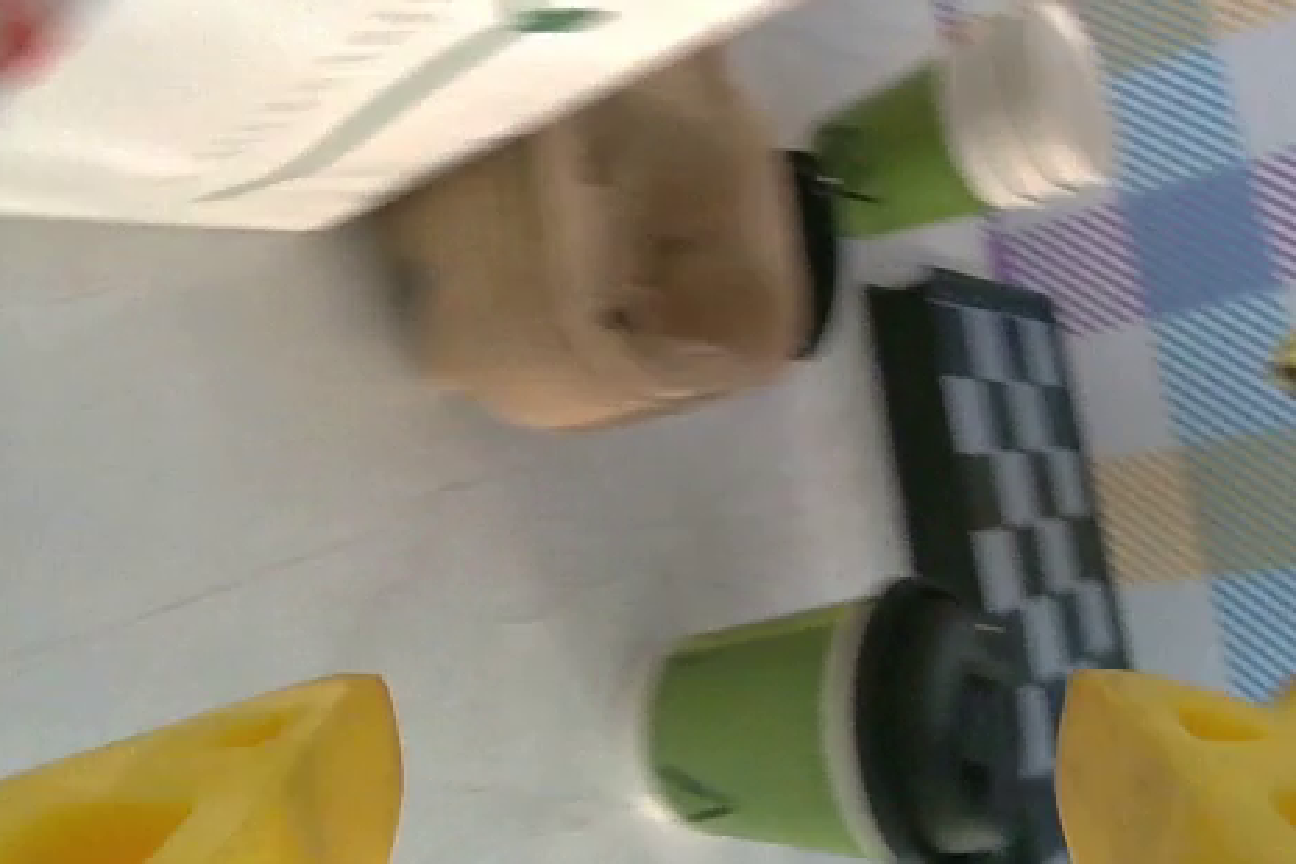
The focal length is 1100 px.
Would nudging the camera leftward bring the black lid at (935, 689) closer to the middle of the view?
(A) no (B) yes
(A)

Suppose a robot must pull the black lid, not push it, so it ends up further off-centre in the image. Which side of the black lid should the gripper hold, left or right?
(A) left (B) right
(B)

